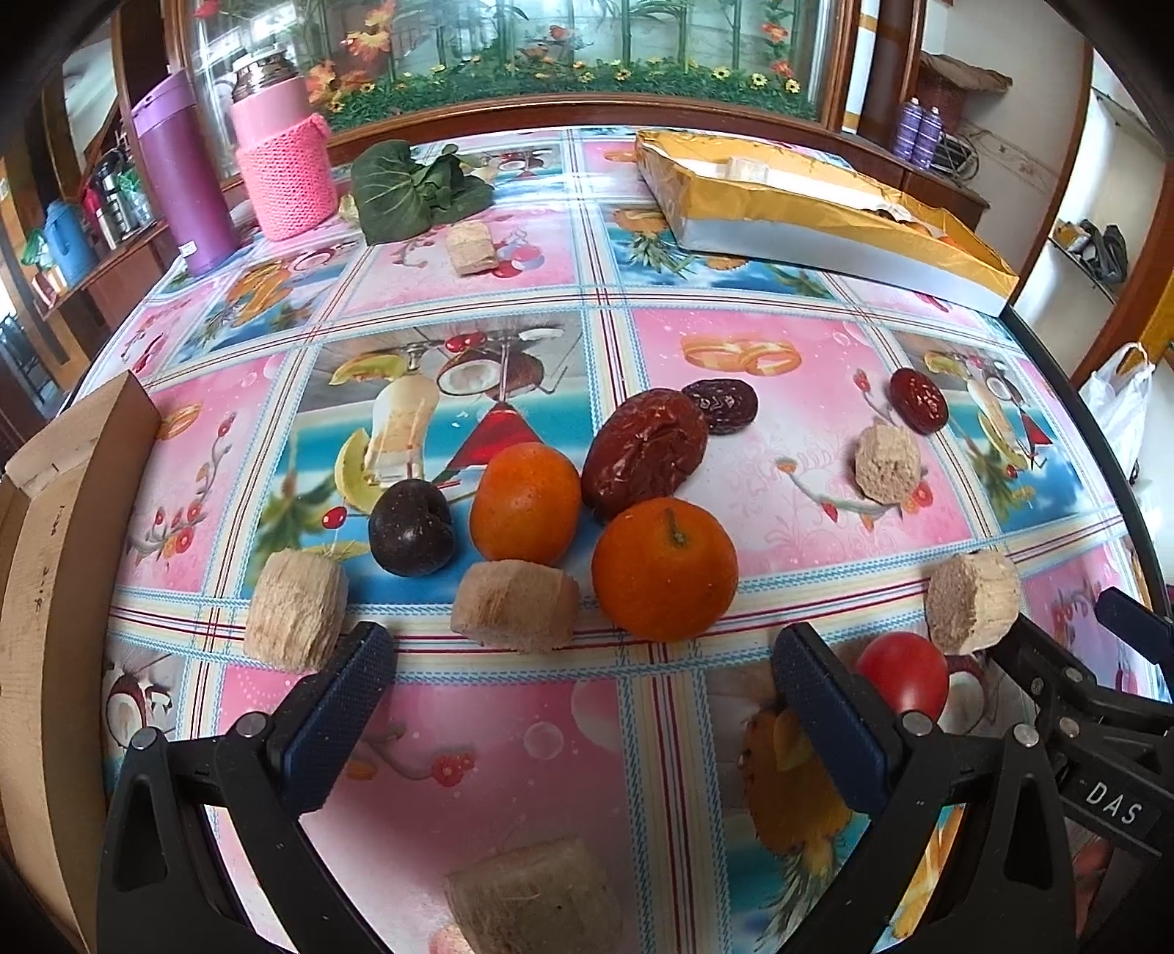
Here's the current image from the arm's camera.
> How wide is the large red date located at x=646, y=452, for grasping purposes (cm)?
2.8 cm.
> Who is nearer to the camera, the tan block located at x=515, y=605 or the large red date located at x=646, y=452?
The tan block.
